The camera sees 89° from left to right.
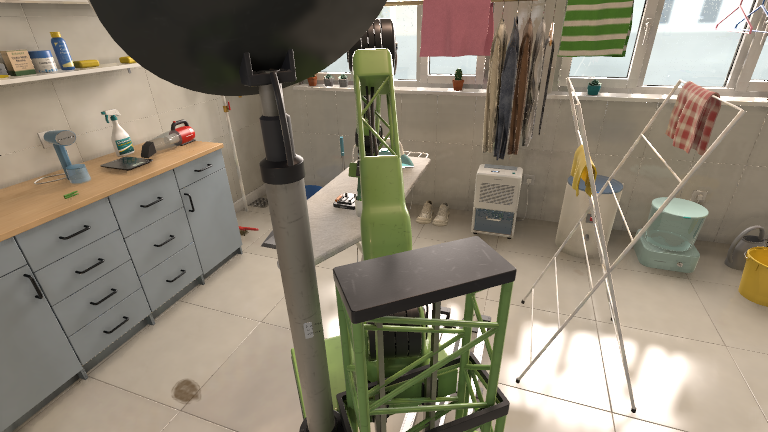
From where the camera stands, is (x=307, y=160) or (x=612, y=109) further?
(x=307, y=160)

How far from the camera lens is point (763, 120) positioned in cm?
248.2

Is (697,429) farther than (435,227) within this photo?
No

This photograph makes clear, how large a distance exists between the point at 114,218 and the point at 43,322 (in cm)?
52.8

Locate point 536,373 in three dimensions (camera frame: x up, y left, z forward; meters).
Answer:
(-0.762, -0.737, 1.880)

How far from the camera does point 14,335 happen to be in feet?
5.213

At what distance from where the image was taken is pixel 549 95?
2.780 m

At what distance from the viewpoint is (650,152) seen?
2774 millimetres

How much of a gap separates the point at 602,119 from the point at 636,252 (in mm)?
974

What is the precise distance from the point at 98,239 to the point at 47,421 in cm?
81.8

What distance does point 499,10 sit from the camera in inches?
106.61

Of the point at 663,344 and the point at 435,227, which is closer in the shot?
the point at 663,344

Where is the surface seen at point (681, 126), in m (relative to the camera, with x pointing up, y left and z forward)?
(0.330, -1.096, 1.432)

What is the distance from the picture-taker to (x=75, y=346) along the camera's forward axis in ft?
5.991

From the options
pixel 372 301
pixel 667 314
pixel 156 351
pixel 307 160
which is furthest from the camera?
pixel 307 160

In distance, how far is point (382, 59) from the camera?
0.932 m

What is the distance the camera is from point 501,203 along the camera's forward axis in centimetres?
288.8

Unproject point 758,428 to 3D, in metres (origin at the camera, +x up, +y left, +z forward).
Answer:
(-0.878, -1.548, 1.607)

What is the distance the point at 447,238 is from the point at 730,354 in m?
1.733

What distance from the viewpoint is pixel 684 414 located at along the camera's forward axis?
167.0 cm

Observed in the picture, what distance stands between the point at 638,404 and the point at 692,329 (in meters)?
0.711

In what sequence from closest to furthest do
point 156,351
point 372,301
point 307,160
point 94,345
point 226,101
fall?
1. point 372,301
2. point 94,345
3. point 156,351
4. point 226,101
5. point 307,160

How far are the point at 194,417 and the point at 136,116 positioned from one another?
6.225 feet
